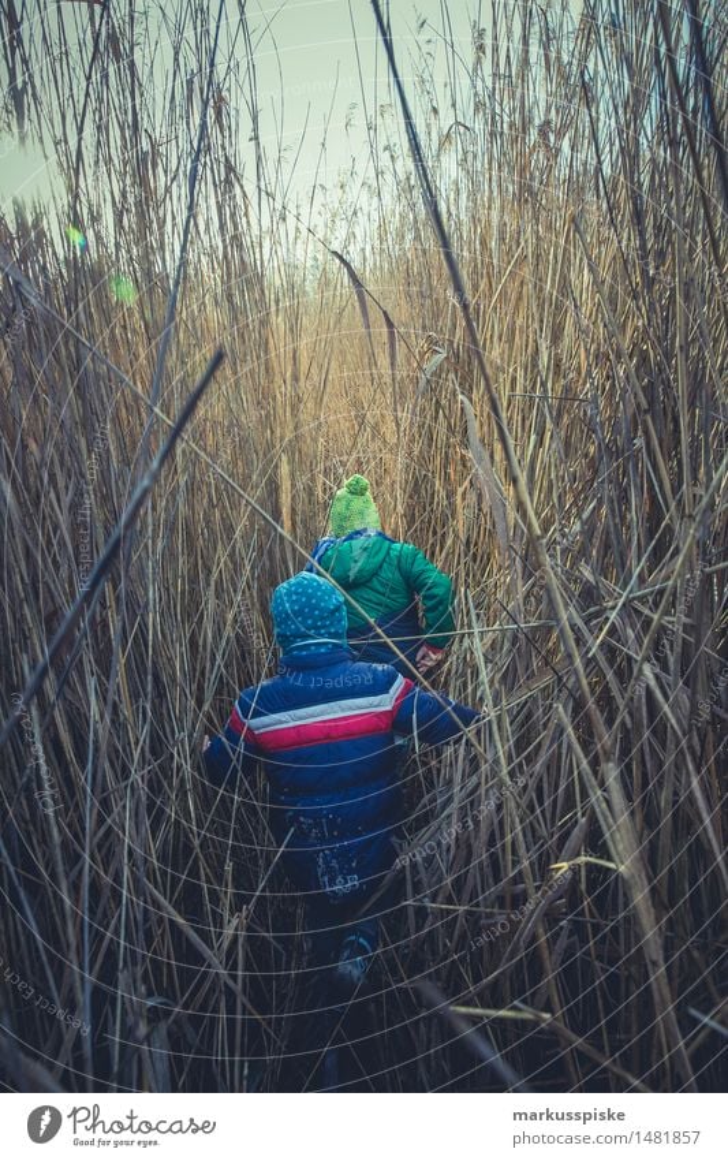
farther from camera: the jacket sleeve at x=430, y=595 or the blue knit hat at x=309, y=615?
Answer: I think the jacket sleeve.
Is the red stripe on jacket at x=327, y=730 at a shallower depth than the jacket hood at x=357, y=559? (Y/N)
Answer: Y
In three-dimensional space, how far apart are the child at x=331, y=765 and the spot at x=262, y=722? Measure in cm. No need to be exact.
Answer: ~18cm
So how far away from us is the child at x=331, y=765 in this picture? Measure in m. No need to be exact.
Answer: Roughly 2.41m from the viewpoint.
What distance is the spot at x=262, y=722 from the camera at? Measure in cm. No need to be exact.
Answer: The camera is 240cm from the spot at x=262, y=722.
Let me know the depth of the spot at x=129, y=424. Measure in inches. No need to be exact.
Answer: Roughly 93in from the viewpoint.
